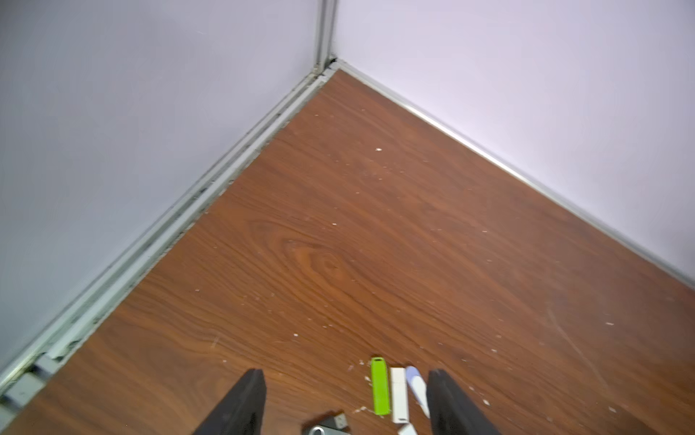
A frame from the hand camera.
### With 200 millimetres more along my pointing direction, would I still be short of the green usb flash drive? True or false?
False

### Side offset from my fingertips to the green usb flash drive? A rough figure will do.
Right: 41 millimetres

